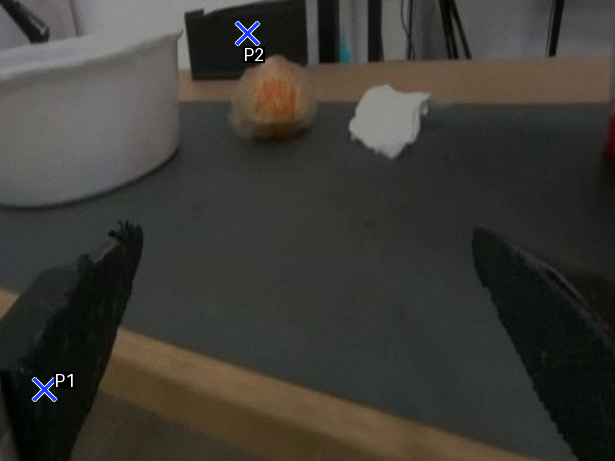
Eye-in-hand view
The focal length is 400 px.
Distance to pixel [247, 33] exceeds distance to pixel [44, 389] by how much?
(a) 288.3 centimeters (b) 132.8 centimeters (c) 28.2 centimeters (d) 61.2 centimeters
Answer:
(d) 61.2 centimeters
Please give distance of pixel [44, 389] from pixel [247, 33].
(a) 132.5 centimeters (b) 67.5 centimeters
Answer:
(b) 67.5 centimeters
